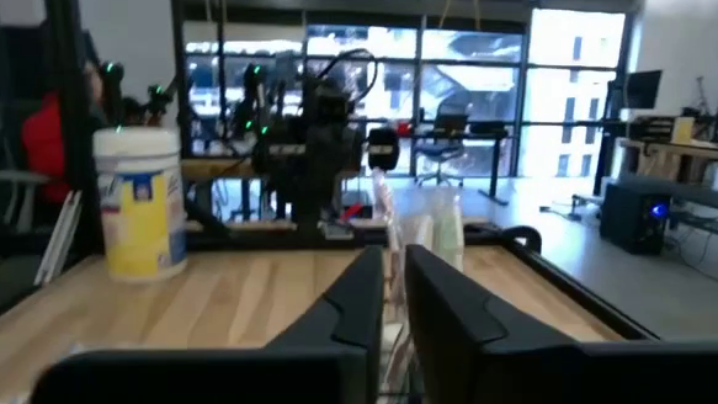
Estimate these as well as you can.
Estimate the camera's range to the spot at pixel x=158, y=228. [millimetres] 559 millimetres
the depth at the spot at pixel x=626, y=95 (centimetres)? 360.9 centimetres
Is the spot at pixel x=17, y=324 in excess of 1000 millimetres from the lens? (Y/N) N
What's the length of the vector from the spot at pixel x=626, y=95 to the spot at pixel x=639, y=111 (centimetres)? 19.6 centimetres
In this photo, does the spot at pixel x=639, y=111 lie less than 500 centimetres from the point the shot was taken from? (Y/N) Y
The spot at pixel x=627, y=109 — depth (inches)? 143.4 inches
